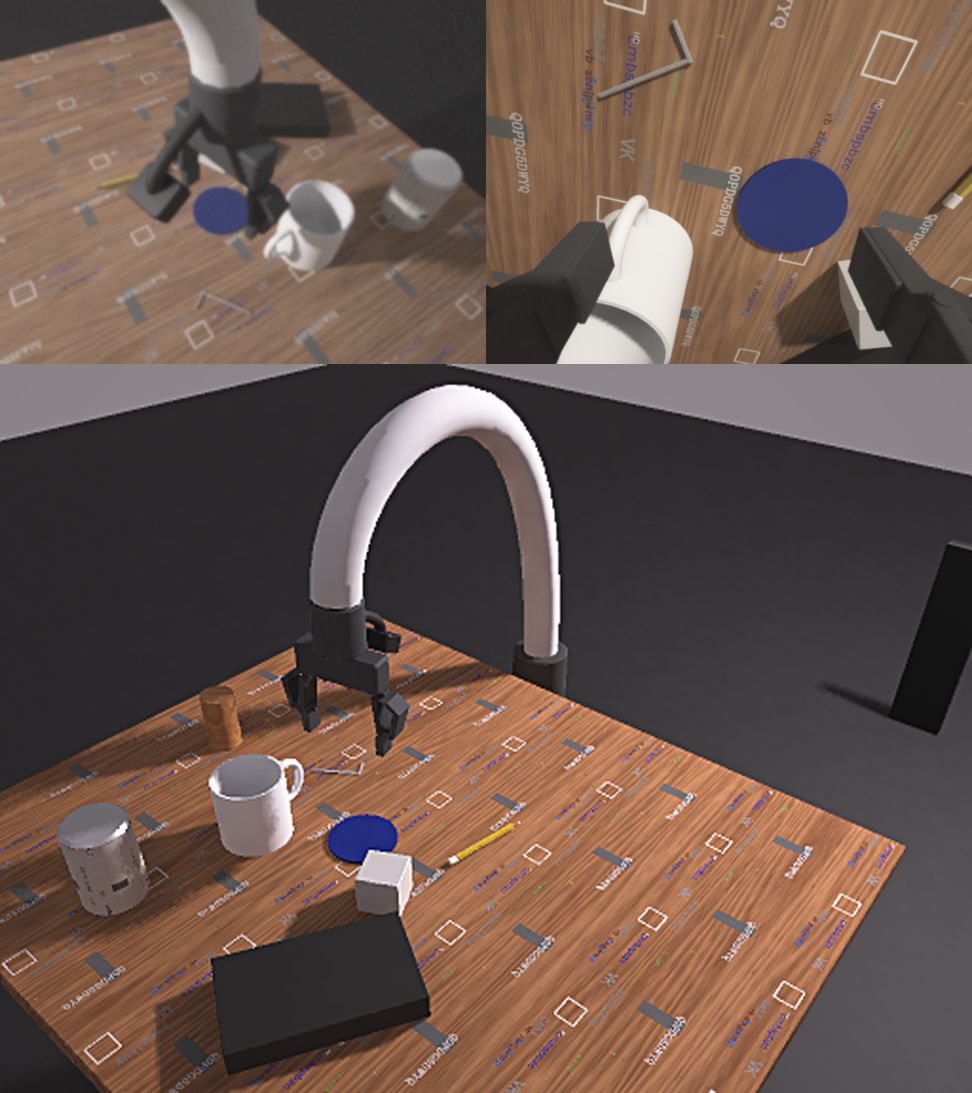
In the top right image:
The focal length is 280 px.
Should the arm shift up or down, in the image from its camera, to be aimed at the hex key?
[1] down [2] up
[2]

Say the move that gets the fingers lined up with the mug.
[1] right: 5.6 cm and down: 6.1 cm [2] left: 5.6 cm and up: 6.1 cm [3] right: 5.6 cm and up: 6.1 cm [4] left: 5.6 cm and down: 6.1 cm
[4]

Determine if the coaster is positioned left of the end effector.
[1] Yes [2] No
[2]

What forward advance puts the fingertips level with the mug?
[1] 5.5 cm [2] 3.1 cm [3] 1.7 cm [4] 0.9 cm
[2]

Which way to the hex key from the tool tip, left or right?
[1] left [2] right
[1]

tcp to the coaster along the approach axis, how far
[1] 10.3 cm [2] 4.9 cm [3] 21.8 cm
[1]

